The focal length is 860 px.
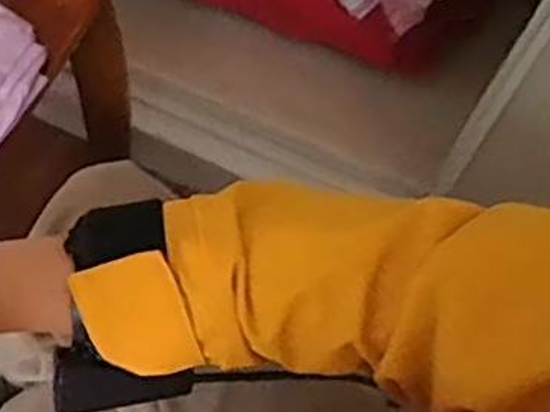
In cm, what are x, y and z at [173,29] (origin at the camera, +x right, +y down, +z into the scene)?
(-14.7, -25.4, 123.3)

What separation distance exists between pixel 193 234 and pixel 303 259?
50mm

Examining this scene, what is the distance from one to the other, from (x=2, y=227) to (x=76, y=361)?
2.567 feet

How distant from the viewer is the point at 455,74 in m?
1.139

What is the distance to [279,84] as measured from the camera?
1219mm

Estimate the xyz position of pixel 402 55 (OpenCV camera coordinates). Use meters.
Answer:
(0.157, -0.194, 1.154)

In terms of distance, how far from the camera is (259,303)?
38.8cm

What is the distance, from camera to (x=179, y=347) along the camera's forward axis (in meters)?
0.394

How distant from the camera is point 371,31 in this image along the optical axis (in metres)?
1.145

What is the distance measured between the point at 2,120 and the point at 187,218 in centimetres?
43.8

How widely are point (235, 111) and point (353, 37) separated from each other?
7.23 inches

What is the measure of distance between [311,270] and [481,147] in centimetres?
51.5

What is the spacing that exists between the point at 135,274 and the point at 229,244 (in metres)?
0.043

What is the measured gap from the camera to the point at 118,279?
37.5 cm

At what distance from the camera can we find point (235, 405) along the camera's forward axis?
1.738 feet

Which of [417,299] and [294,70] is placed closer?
[417,299]

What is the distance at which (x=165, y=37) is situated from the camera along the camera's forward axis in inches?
48.22

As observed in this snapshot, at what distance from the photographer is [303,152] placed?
1138 millimetres

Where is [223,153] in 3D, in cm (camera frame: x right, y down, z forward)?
(-7.1, -6.9, 114.8)
